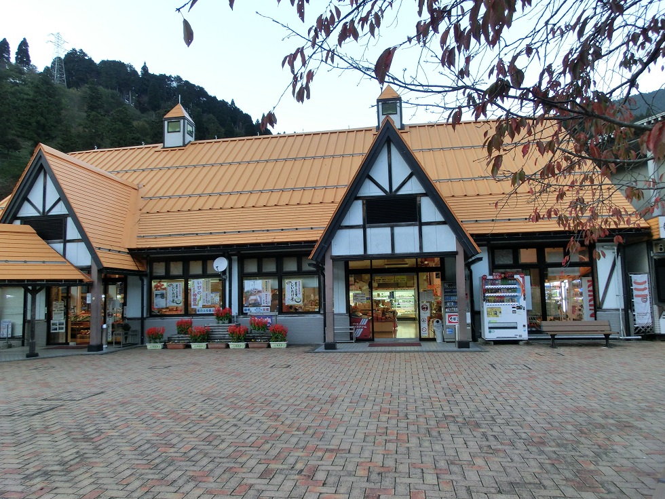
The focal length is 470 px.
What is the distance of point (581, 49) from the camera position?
4.22 m

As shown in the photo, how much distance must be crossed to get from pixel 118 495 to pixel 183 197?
1693 cm

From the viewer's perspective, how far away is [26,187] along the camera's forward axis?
17016 millimetres

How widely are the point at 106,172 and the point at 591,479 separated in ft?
65.1

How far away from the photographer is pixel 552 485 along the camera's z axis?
175 inches

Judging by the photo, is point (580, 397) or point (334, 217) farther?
point (334, 217)

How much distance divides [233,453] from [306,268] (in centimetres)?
1215

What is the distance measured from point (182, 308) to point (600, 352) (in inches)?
559

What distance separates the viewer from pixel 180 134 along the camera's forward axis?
25141mm

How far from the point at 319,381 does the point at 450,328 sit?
737 centimetres

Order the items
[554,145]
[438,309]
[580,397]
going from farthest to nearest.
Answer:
[438,309], [580,397], [554,145]

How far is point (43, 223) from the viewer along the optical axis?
17031 millimetres

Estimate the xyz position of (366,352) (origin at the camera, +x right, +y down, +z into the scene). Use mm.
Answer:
(1018, 3125, 14195)

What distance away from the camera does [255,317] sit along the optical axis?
17.1 m

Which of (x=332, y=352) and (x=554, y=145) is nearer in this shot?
(x=554, y=145)

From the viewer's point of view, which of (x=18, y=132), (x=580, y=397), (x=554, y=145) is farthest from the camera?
(x=18, y=132)

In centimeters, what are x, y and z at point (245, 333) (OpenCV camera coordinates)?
(-302, 292, 1638)

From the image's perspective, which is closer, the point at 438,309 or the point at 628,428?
the point at 628,428

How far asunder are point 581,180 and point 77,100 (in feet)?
258

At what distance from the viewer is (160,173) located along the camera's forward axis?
22.4 meters

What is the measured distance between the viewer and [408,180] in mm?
14891

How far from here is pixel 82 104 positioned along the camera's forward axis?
7019 centimetres

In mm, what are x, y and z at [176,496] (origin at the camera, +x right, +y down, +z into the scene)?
(-1453, 2304, 4371)
